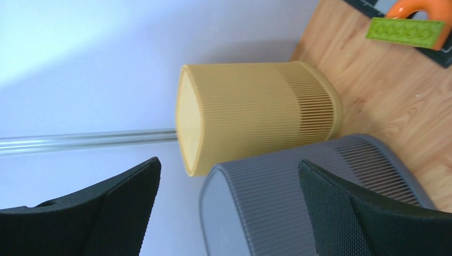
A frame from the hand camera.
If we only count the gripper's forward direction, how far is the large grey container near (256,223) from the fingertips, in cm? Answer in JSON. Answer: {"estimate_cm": 0.8}
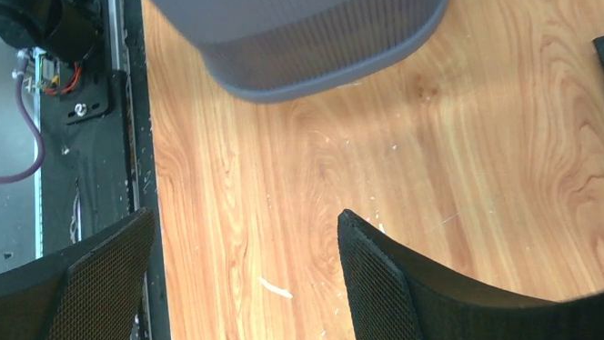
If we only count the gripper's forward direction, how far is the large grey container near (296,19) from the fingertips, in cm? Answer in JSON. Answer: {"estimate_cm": 17.5}
